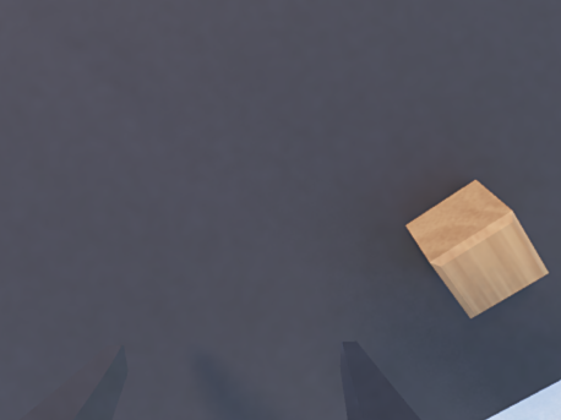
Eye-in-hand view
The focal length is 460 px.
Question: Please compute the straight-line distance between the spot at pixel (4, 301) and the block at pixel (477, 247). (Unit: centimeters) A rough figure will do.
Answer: Approximately 11 cm.

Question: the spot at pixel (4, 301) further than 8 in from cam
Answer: No.

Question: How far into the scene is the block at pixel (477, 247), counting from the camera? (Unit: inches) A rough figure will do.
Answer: Looks like 4 in.

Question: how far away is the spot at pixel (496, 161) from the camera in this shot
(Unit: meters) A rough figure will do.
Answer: Around 0.11 m.

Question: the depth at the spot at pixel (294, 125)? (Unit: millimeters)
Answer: It's about 101 mm away.

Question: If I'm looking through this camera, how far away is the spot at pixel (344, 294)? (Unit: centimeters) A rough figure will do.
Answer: The camera is 12 cm from the spot at pixel (344, 294).

